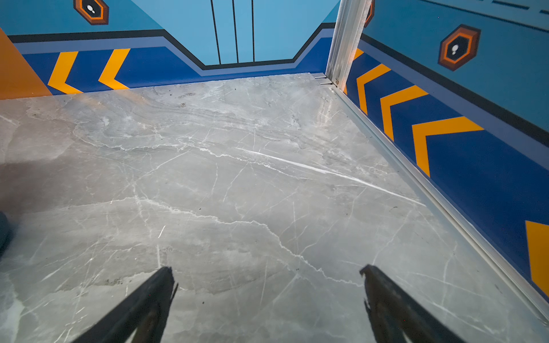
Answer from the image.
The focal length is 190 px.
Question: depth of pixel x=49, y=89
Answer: roughly 0.362 m

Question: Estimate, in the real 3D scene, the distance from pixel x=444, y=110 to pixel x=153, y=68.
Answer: roughly 0.500 m

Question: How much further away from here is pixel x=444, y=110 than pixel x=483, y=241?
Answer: roughly 0.064 m

